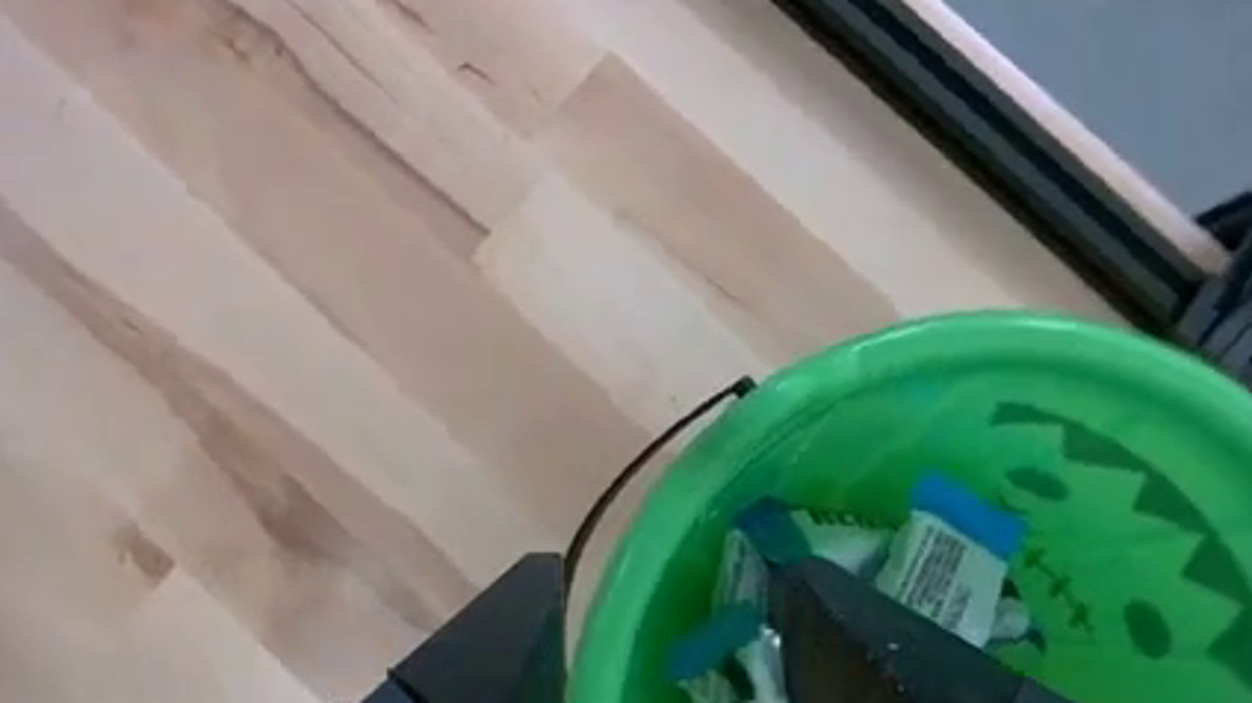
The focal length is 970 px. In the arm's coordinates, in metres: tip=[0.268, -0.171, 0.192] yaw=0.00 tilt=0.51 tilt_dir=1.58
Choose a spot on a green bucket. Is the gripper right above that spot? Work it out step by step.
Green bucket: pixel (1212, 580)
Spot straight below the gripper: (667, 604)
Error right in the image ~ 0.126 m
Error up in the image ~ 0.005 m
Image right, in the arm's axes = (cos(yaw), sin(yaw)) = (cos(0.00), sin(0.00)) = (1.000, 0.000)
Image up, in the arm's axes = (-sin(yaw), cos(yaw)) = (0.000, 1.000)
Move = error right * image right + error up * image up = 0.126 * (1.000, 0.000) + 0.005 * (0.000, 1.000) = (0.126, 0.005) m
New position = tip + move = (0.268, -0.171) + (0.126, 0.005) = (0.394, -0.166) m
Distance to move = sqrt(0.126**2 + 0.005**2) = 0.126 m
Lined up (within 0.02 m)? 0.126 >= 0.02, so no
